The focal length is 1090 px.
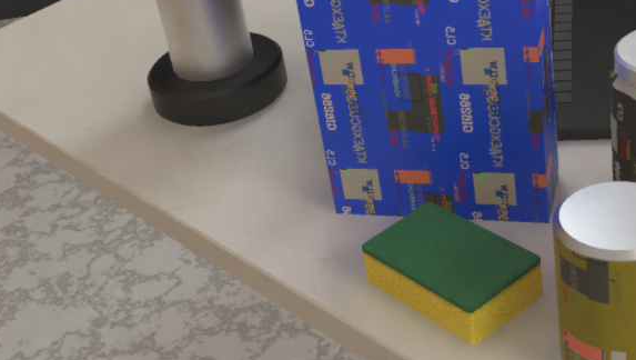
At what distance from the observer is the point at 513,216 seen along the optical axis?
0.817m

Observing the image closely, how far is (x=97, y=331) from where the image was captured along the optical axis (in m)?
1.975

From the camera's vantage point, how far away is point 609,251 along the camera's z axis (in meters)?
0.604

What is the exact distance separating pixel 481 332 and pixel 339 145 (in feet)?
0.625

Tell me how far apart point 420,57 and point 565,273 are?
7.97 inches

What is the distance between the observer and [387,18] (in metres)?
0.752

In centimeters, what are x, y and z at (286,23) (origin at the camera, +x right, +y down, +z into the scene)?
(-3.4, -16.9, 117.8)

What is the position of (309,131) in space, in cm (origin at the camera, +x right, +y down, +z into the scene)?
(-0.8, -4.3, 98.0)

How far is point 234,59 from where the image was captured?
1.017 m

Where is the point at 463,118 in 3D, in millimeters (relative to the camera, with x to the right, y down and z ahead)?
(104, -44, 781)

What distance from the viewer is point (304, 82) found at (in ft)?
3.473

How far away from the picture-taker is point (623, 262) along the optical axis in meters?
0.602

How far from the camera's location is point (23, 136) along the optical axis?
43.01 inches

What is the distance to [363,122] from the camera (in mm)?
808

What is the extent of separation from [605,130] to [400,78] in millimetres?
207
